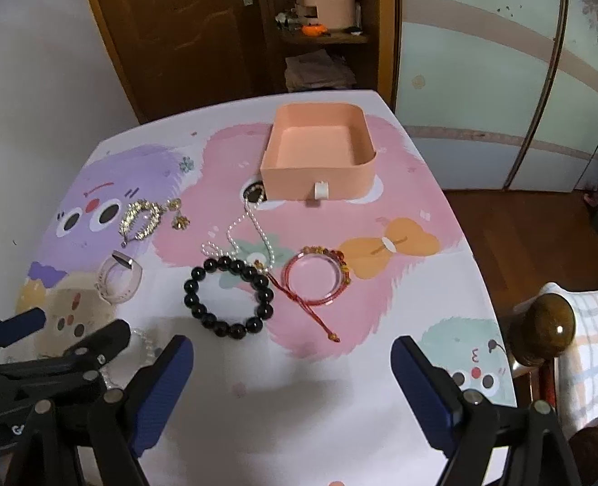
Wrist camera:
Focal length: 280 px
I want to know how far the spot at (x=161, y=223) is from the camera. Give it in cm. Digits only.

32.9

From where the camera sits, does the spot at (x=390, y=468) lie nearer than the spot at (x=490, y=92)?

Yes.

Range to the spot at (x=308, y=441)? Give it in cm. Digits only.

17.6

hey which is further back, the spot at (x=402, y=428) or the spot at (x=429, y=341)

spot at (x=429, y=341)

